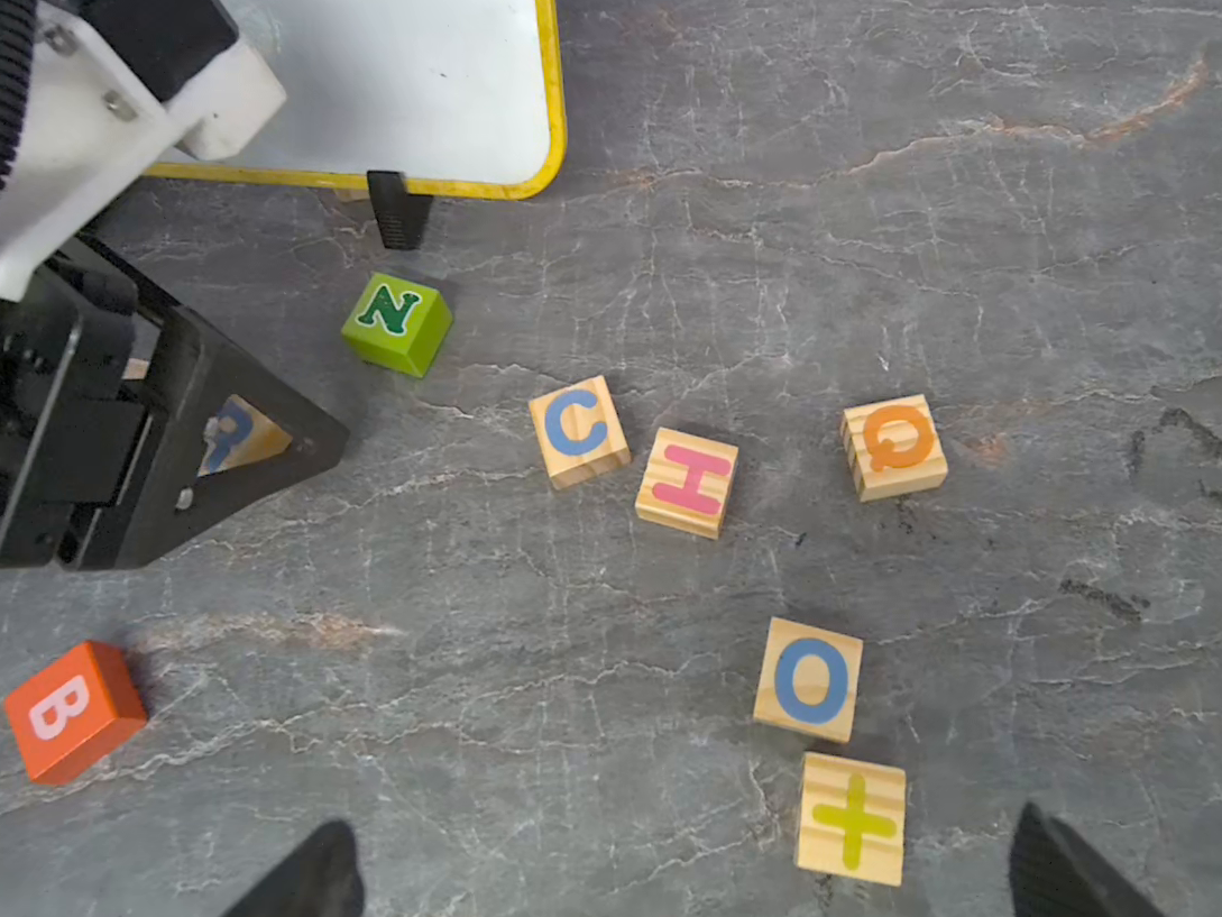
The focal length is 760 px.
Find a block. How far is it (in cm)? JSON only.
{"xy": [852, 814], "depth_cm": 22.1}
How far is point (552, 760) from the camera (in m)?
0.244
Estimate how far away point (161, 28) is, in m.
0.189
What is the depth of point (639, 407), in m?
0.293
